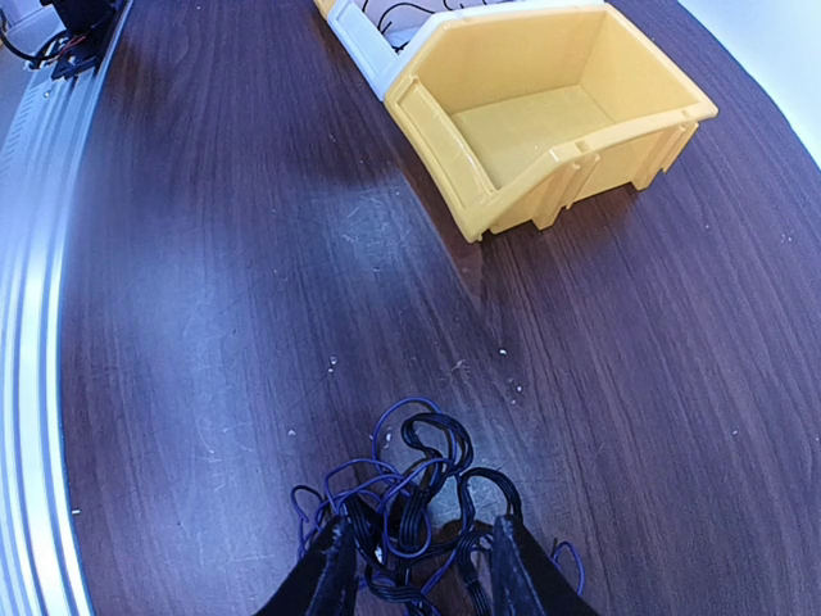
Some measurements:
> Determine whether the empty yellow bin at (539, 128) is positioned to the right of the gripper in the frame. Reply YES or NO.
YES
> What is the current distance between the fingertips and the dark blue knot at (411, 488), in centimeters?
Close to 10.7 cm.
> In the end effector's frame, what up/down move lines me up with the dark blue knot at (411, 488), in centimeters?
Shift 7.1 cm down.
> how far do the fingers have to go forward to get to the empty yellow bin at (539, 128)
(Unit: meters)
0.255 m ahead.
